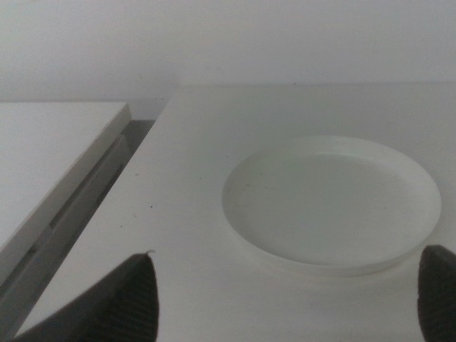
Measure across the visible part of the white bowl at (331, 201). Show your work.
Real span ≈ 18.5 cm
Edge pixels: (230, 175), (433, 227)
Span in the image = √((433 - 230)² + (227 - 175)²) = 210 px
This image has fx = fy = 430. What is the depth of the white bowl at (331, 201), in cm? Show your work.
Depth = focal length × real span / span in the image = 430 × 18.5 / 210 = 37.9 cm
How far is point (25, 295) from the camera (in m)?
0.357
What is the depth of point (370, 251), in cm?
33.3
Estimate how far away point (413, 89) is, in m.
0.584
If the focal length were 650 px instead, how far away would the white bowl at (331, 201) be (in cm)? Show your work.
Depth = focal length × real span / span in the image = 650 × 18.5 / 210 = 57.3 cm
